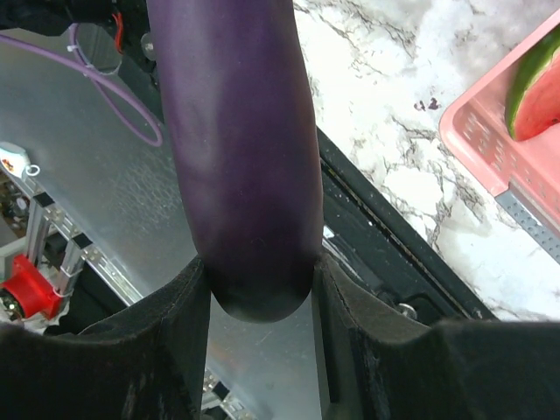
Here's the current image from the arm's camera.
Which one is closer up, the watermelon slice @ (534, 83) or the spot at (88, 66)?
the watermelon slice @ (534, 83)
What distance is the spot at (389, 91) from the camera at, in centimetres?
30.5 centimetres
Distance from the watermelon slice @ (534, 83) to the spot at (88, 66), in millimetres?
518 millimetres
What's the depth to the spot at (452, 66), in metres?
0.274 metres
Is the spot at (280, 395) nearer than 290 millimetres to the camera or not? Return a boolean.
false
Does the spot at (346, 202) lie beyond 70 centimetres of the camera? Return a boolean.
false
